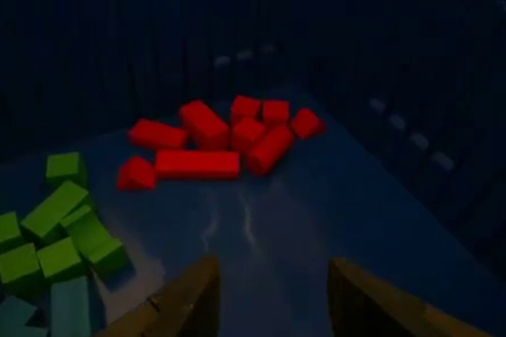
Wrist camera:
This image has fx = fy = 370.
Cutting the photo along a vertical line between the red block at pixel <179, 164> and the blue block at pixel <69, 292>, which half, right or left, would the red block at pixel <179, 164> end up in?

Right.

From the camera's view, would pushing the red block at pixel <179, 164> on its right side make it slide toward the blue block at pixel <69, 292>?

Yes.

